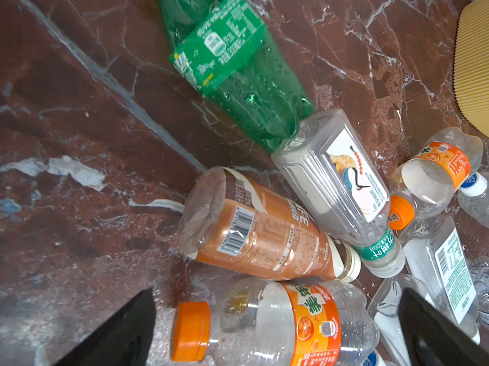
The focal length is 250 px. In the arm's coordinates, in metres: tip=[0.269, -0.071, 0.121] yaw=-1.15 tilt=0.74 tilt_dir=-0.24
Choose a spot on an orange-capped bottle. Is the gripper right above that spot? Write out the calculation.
Orange-capped bottle: pixel (268, 329)
Spot straight below the gripper: (224, 264)
Offset right in the picture: about 0.030 m
Offset up in the picture: about -0.042 m
Picture right, in the arm's axes = (cos(yaw), sin(yaw)) = (cos(-1.15), sin(-1.15)) = (0.408, -0.913)
Picture up, in the arm's axes = (-sin(yaw), cos(yaw)) = (0.913, 0.408)
Move = offset right * picture right + offset up * picture up = 0.030 * (0.408, -0.913) + (-0.042) * (0.913, 0.408) = (-0.026, -0.045) m
New position = tip + move = (0.269, -0.071) + (-0.026, -0.045) = (0.243, -0.116) m
Distance to move = sqrt((-0.026)^2 + (-0.045)^2) = 0.052 m
Lined up (within 0.02 m)? 0.052 >= 0.02, so no
